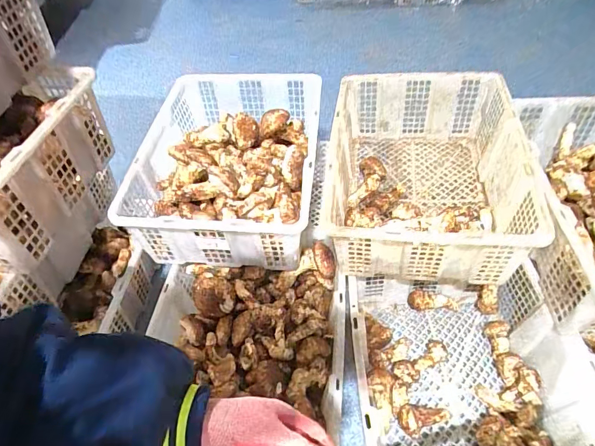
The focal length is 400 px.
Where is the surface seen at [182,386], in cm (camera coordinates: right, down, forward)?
(-9.2, 13.1, 32.2)

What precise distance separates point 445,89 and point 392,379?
0.636 meters

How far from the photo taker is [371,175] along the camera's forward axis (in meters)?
0.875

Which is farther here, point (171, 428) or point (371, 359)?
point (371, 359)

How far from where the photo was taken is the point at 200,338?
0.753m

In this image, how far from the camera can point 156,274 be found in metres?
1.065

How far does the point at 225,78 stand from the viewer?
940mm

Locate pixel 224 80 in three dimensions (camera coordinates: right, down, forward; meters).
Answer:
(-0.171, -0.336, 0.945)

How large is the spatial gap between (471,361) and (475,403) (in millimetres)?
80

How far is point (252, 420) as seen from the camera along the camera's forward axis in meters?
0.319

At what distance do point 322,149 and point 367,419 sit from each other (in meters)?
0.627

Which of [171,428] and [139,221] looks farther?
[139,221]

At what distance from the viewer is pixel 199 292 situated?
75.6 cm

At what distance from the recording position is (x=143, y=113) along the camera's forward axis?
1486 millimetres

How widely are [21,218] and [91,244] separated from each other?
324 mm

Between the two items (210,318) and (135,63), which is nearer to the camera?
(210,318)

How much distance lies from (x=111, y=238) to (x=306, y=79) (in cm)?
57.8

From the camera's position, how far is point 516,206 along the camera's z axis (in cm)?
70.7

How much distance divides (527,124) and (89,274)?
0.980 meters

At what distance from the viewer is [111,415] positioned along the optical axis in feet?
0.953

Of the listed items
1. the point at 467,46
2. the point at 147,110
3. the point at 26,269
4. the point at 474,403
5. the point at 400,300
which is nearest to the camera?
the point at 26,269

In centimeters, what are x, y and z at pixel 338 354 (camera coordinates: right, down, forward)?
(7.1, 22.9, 69.7)

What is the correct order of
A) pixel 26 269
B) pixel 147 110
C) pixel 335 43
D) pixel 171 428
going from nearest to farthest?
pixel 171 428 → pixel 26 269 → pixel 147 110 → pixel 335 43
